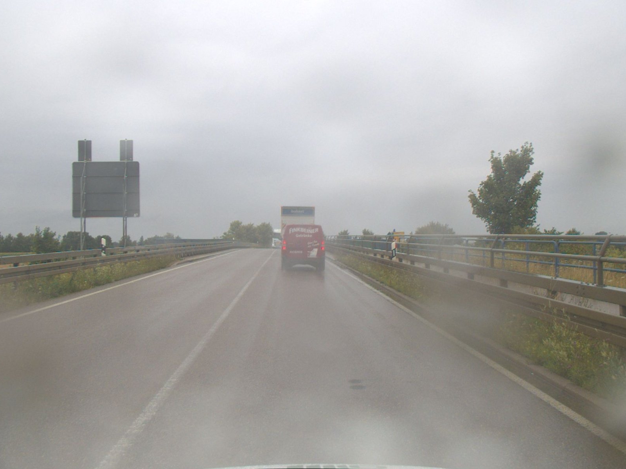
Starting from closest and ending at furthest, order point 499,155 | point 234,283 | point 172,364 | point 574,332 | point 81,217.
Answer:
point 172,364 < point 574,332 < point 234,283 < point 81,217 < point 499,155

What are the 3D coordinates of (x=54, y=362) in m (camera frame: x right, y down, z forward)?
(-2.96, 1.41, 7.21)

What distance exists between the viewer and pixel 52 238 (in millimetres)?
34344

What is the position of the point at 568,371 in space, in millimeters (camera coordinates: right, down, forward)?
(2721, 1386, 6779)

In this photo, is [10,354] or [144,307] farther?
[144,307]

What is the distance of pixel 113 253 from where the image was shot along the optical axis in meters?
22.3

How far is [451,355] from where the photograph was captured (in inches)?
317

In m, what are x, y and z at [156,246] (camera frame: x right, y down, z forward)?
(-7.26, 0.51, 29.20)

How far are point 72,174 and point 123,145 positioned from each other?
2565mm

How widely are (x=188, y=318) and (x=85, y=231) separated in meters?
18.6

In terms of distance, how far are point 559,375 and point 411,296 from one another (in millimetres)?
8262

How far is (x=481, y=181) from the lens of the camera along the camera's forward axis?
35397 mm

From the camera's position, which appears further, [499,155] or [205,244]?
[205,244]

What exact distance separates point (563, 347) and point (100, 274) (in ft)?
47.6

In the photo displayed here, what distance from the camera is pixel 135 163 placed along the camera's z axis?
2832cm

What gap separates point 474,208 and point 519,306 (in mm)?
26403

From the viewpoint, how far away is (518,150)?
33.7m

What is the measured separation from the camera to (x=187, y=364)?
733 cm

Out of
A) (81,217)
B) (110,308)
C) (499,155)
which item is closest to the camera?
(110,308)

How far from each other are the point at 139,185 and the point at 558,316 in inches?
933

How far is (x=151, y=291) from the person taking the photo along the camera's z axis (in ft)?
53.9

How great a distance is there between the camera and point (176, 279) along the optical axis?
20511mm

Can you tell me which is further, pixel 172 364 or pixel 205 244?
pixel 205 244
